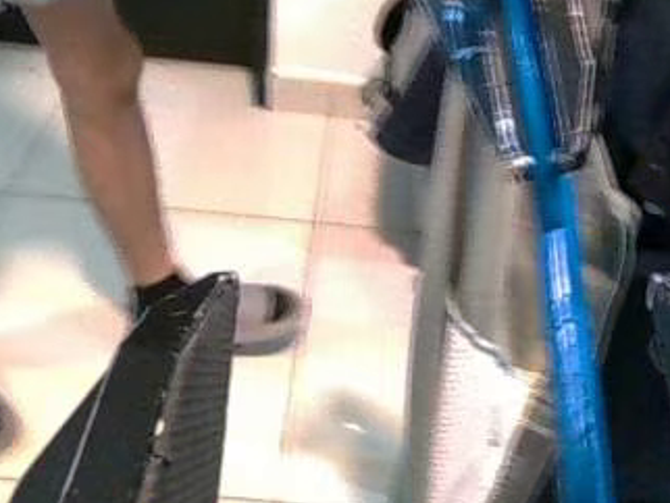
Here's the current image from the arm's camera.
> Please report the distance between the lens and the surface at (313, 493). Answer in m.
1.046 m
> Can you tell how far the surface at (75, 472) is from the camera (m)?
0.076 m
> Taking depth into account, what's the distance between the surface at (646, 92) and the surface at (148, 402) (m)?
0.420 m
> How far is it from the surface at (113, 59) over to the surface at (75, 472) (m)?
0.907 m
